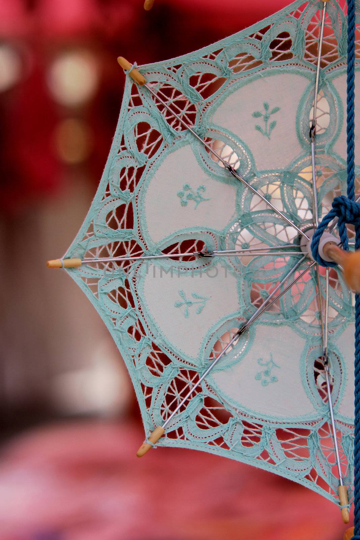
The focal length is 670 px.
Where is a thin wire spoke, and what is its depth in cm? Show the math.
Location: (196, 254)
Edge pixels: (81, 261), (302, 251)
Apparent size = sqrt((302 - 81)**2 + (261 - 251)**2) = 221 px
Physical size ~ 16.6 cm
Depth = focal length * physical size / apparent size = 670 * 16.6 / 221 = 50.3 cm
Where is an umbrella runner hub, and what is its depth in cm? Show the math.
Location: (322, 244)
Edge pixels: (300, 242), (339, 244)
Apparent size = sqrt((339 - 300)**2 + (244 - 242)**2) = 39 px
Physical size ~ 2.6 cm
Depth = focal length * physical size / apparent size = 670 * 2.6 / 39 = 44.7 cm
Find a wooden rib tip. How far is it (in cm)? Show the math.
Location: (343, 503)
Edge pixels: (341, 485), (346, 523)
Apparent size = sqrt((346 - 341)**2 + (523 - 485)**2) = 38 px
Physical size ~ 2.7 cm
Depth = focal length * physical size / apparent size = 670 * 2.7 / 38 = 47.6 cm
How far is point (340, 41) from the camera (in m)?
0.486
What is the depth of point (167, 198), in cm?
50.6
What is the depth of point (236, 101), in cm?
49.7
